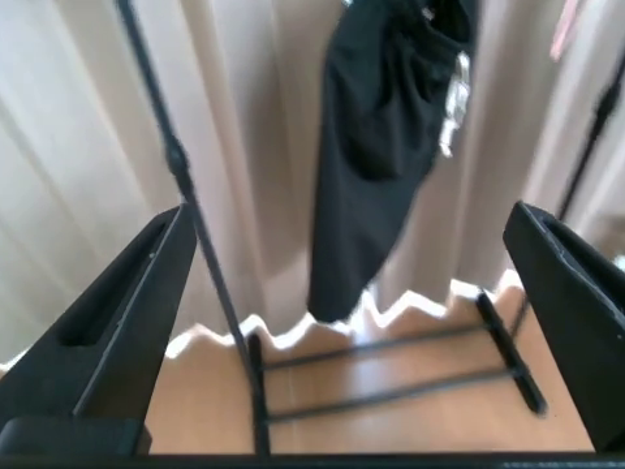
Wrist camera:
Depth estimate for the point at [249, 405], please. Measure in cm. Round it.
126 cm
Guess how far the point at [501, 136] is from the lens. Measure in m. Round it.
1.03 m
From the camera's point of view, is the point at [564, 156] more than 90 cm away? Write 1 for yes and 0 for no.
1
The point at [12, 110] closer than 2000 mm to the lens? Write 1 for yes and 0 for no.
1
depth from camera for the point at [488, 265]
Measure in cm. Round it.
134 cm
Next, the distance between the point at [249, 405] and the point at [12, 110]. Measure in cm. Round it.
95 cm
